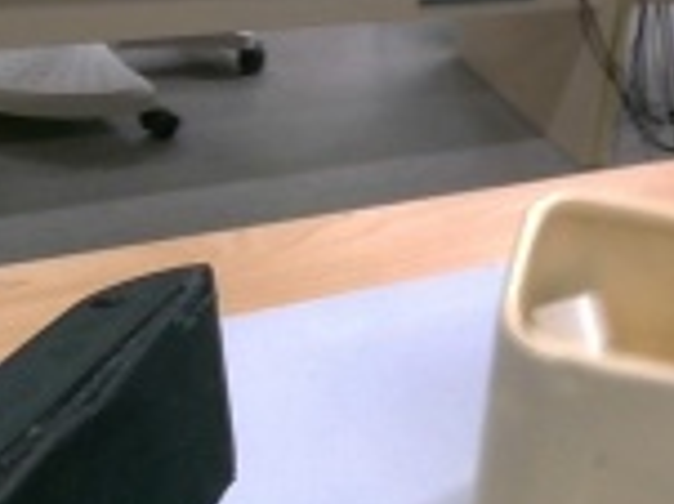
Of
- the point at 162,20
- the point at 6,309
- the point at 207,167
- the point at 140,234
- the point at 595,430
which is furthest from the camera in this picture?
the point at 207,167

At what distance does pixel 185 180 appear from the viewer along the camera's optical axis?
5.781 ft

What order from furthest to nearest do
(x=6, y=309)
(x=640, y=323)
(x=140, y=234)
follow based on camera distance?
(x=140, y=234), (x=6, y=309), (x=640, y=323)

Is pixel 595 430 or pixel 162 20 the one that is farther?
pixel 162 20

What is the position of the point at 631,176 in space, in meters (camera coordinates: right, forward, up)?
(0.176, 0.559, 0.046)

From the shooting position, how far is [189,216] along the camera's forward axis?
1.664 m

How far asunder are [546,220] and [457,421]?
0.370 ft

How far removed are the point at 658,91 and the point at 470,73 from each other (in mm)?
499

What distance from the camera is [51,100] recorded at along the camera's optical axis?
178.1 cm

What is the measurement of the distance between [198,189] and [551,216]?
1486mm

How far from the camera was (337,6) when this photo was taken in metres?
1.491

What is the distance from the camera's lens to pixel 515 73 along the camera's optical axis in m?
1.982

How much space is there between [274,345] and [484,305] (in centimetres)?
9.1

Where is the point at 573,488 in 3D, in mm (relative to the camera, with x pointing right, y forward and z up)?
(60, 241, -61)

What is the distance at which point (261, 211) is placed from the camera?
5.521 ft

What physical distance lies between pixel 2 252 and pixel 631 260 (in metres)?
1.418

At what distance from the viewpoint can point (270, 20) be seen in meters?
1.474

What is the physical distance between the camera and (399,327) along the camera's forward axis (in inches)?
16.11

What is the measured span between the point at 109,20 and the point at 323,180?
0.494 m

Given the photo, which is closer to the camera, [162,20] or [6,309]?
[6,309]

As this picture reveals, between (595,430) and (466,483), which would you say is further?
(466,483)

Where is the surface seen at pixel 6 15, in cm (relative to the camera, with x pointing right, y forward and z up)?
(-41.1, 136.7, 30.5)

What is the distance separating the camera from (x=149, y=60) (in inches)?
82.91
